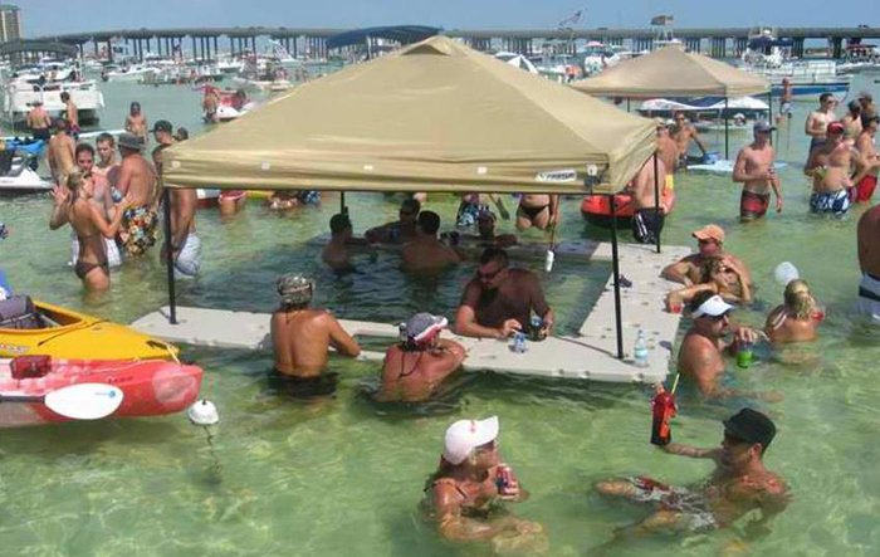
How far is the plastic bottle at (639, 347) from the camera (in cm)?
685.9
